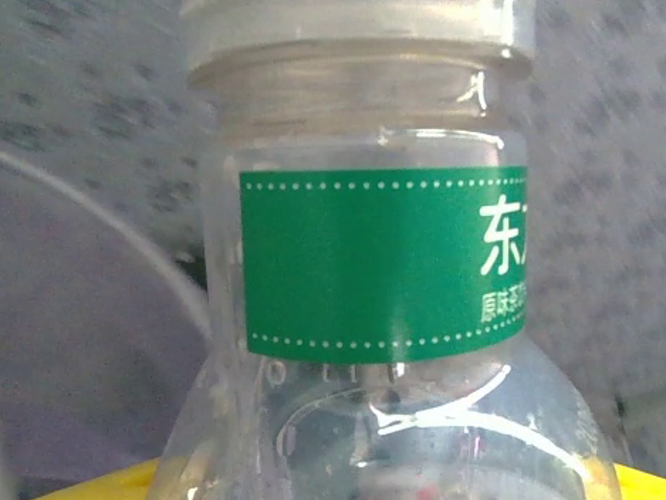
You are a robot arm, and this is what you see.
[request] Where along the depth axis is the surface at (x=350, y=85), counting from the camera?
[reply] 75 mm
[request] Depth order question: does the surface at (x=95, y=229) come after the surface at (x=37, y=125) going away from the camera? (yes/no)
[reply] No
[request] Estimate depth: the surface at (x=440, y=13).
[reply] 75 mm
